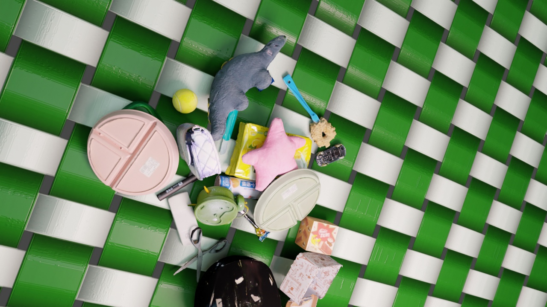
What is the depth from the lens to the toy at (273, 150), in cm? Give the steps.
Opposite edges: (301, 137), (257, 190)
True span parallel to the image plane: about 19.0 cm
Span in the image = sqrt((301 - 257)^2 + (190 - 137)^2) = 69 px
Focal length: about 390 px
Distance = focal length * true span / span in the image = 390 * 19.0 / 69 = 107.4 cm
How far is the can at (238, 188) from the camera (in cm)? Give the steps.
Opposite edges: (214, 183), (261, 192)
True span parallel to the image plane: about 13.8 cm
Span in the image = sqrt((261 - 214)^2 + (192 - 183)^2) = 48 px
Distance = focal length * true span / span in the image = 390 * 13.8 / 48 = 112.1 cm
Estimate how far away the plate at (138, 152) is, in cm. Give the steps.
Opposite edges: (87, 152), (179, 152)
True span parallel to the image plane: about 22.8 cm
Span in the image = 179 - 87 = 92 px
Distance = focal length * true span / span in the image = 390 * 22.8 / 92 = 96.7 cm
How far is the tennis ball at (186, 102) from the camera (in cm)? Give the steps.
Opposite edges: (172, 101), (197, 101)
True span parallel to the image plane: about 6.7 cm
Span in the image = 197 - 172 = 25 px
Distance = focal length * true span / span in the image = 390 * 6.7 / 25 = 104.5 cm
